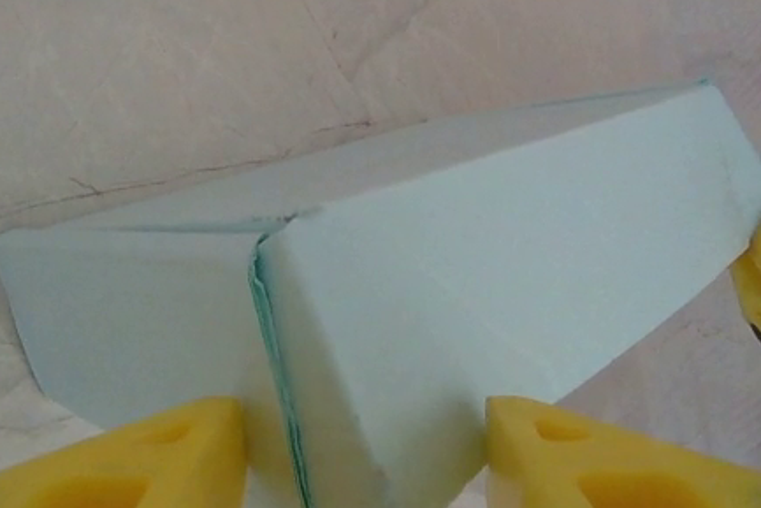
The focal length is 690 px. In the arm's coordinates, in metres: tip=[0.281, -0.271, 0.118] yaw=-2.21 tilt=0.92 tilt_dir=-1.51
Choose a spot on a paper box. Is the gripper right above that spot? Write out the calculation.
Paper box: pixel (369, 285)
Going straight down, the gripper lands at: (359, 434)
Error right in the picture ≈ -0.002 m
Error up in the picture ≈ 0.020 m
Picture right, in the arm's axes = (cos(yaw), sin(yaw)) = (cos(-2.21), sin(-2.21)) = (-0.597, -0.803)
Picture up, in the arm's axes = (-sin(yaw), cos(yaw)) = (0.803, -0.597)
Move = error right × picture right + error up × picture up = -0.002 × (-0.597, -0.803) + 0.020 × (0.803, -0.597) = (0.017, -0.010) m
Goal = tip + move = (0.281, -0.271) + (0.017, -0.010) = (0.298, -0.281) m
Distance to move = √(0.017² + (-0.010)²) = 0.01972 m
Lined up (within 0.02 m)? 0.01972 < 0.02, so yes
